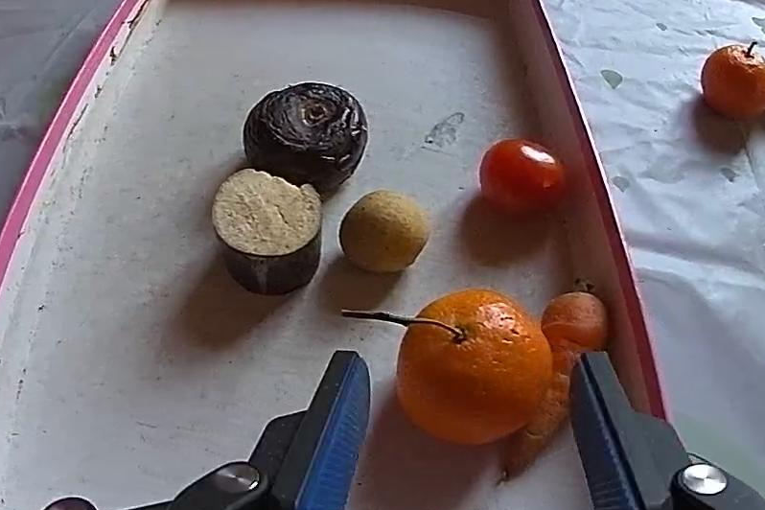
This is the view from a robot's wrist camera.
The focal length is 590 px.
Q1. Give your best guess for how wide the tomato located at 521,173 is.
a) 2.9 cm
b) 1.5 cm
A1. a

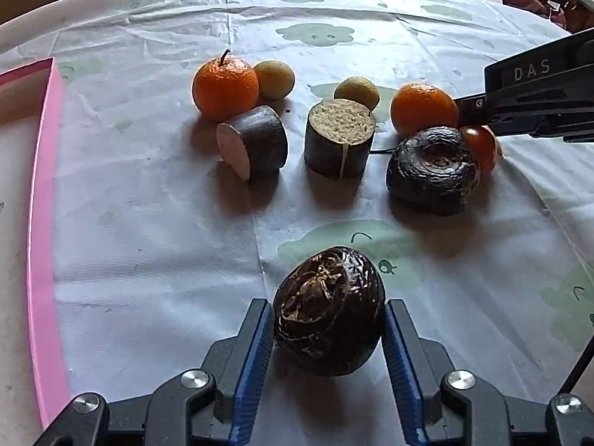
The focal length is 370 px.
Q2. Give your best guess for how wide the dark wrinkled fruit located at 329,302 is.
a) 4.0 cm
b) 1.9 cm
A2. a

